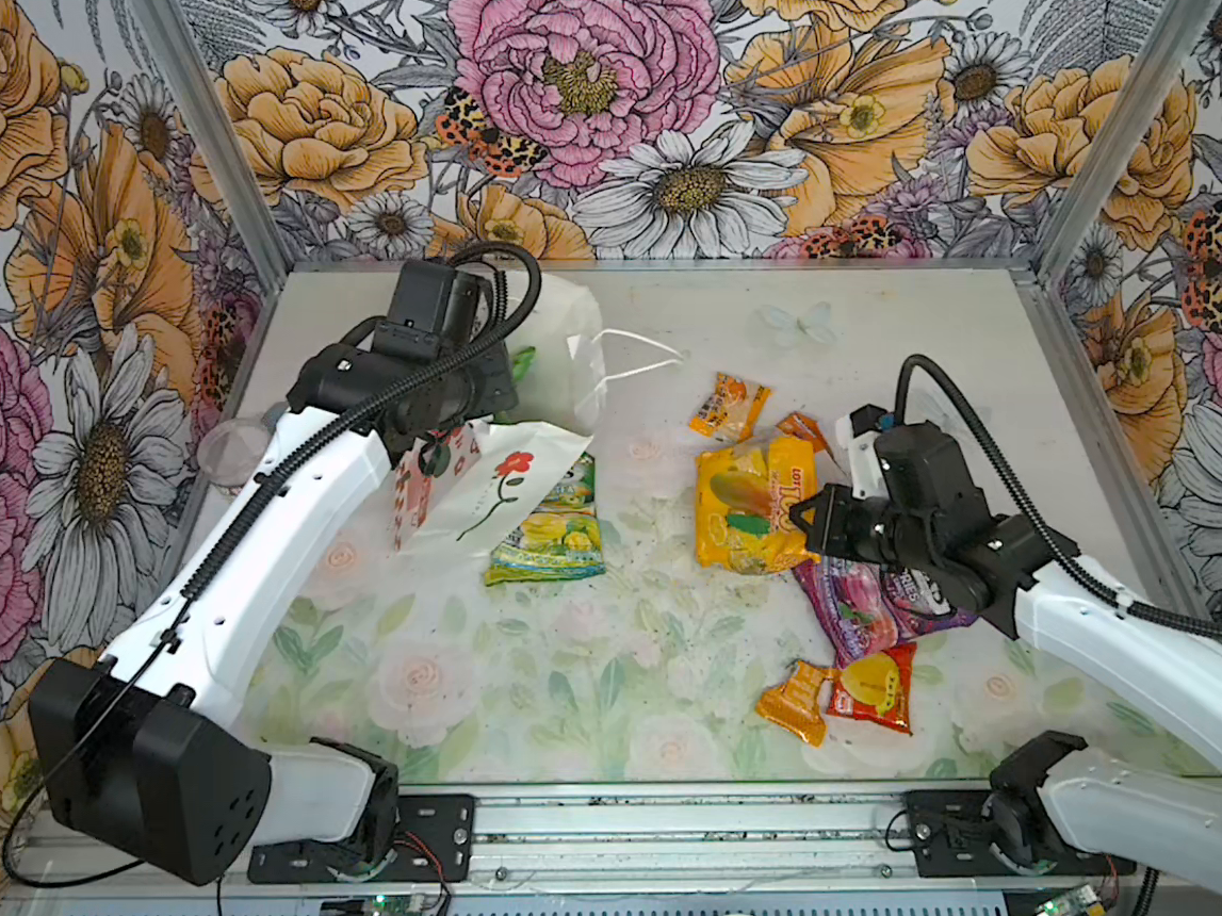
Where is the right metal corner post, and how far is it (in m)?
(1146, 62), 1.005 m
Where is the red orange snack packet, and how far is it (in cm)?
(878, 685), 83.0 cm
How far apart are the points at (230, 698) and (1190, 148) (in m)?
1.125
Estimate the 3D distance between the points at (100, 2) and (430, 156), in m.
0.398
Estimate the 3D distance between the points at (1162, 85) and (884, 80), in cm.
34.0
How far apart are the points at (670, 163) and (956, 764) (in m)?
0.788
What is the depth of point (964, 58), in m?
1.019
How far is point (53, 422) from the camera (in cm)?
78.0
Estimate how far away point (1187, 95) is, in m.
0.980
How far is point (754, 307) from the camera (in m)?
1.196
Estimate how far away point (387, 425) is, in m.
0.518
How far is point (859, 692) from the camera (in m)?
0.827
